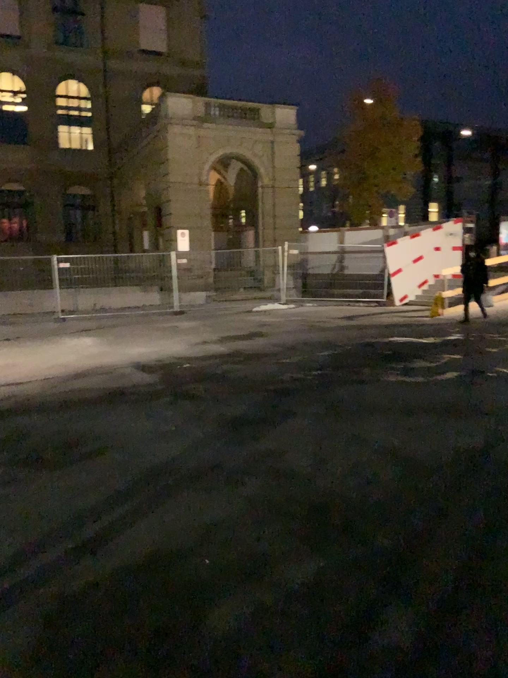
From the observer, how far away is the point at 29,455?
14.7 feet

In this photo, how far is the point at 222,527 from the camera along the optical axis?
126 inches

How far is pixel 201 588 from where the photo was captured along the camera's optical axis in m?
2.60

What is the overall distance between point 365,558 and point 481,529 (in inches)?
28.0

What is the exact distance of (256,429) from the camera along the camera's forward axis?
494 centimetres

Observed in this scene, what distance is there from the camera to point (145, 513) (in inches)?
134

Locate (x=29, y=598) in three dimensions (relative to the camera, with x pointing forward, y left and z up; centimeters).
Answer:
(258, 103, -122)

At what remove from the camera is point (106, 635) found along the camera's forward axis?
2.30m

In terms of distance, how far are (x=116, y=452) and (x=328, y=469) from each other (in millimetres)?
1698

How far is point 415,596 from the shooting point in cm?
246

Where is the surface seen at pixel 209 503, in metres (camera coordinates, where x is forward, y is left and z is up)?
(3.51, 0.27, -1.07)

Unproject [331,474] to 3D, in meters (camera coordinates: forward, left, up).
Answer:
(3.88, -0.54, -0.98)

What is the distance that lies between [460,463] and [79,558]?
8.42 ft

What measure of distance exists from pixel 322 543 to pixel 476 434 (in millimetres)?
2101

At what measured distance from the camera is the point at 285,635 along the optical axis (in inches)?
89.1

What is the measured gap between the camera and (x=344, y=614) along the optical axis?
234 cm
